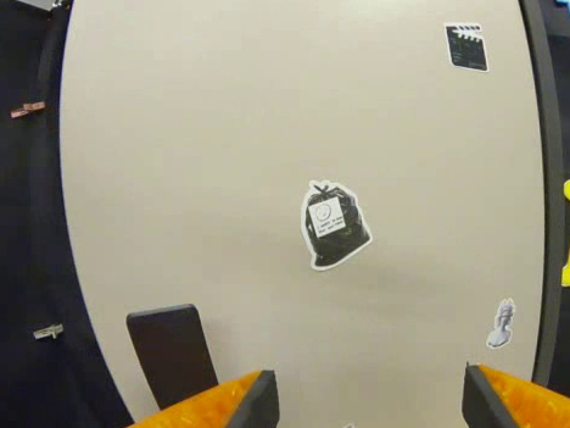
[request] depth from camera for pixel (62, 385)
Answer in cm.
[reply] ~87.1 cm
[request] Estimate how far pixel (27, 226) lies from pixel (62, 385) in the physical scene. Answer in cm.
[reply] ~48.8 cm
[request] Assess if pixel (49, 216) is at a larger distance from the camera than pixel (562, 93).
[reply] yes
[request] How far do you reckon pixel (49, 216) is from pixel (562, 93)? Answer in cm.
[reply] ~126.6 cm
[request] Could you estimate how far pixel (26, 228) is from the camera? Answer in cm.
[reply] ~89.7 cm
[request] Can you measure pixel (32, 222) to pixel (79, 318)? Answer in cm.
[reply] ~30.9 cm
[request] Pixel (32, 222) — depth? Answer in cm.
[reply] ~91.3 cm
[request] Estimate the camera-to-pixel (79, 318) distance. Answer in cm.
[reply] ~90.7 cm
